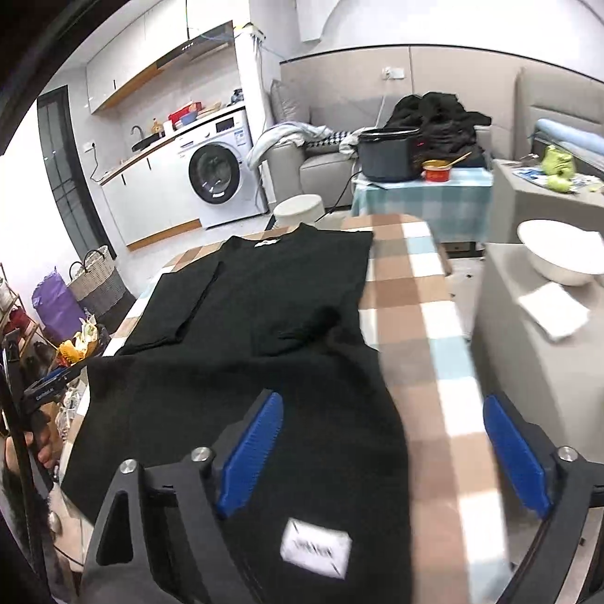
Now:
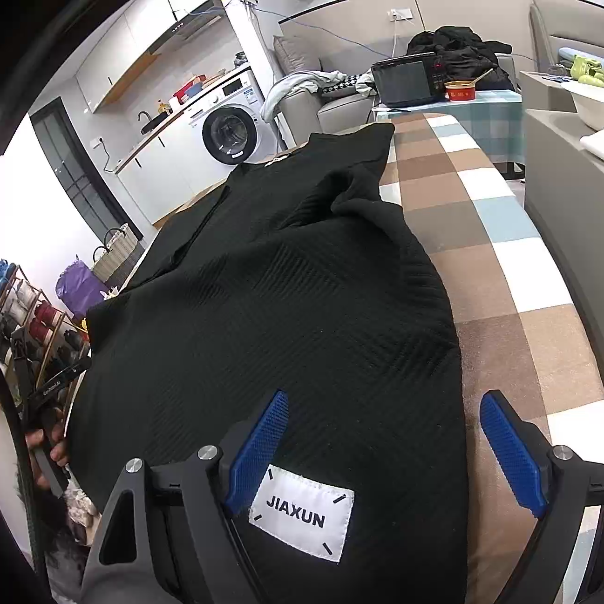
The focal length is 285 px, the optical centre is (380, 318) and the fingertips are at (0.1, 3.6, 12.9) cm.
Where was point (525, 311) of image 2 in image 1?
[454, 436]
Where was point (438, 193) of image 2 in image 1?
[404, 327]
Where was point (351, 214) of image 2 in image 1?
[340, 353]
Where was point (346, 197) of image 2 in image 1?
[335, 332]
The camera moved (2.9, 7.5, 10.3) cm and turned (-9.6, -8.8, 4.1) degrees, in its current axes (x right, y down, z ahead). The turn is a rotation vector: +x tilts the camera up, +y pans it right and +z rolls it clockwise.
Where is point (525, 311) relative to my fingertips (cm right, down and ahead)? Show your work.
Same point in image 1: (454, 436)
Lens distortion: too large to triangulate
Depth: about 17.4 cm
Right of the camera: about 9.7 cm
Down from the camera: about -0.5 cm
From the fingertips = (right, down, depth) - fingertips = (9.7, -0.5, 17.4) - (0.1, 3.6, 12.9) = (9.6, -4.1, 4.5) cm
Between the fingers? no
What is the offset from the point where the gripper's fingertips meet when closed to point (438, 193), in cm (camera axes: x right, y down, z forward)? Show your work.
Same point in image 1: (404, 327)
Lens distortion: too large to triangulate
Depth: about 28.0 cm
Right of the camera: about 6.2 cm
Down from the camera: about -13.5 cm
From the fingertips = (right, down, depth) - fingertips = (6.2, -13.5, 28.0) - (0.1, 3.6, 12.9) = (6.1, -17.1, 15.1) cm
Between the fingers? no
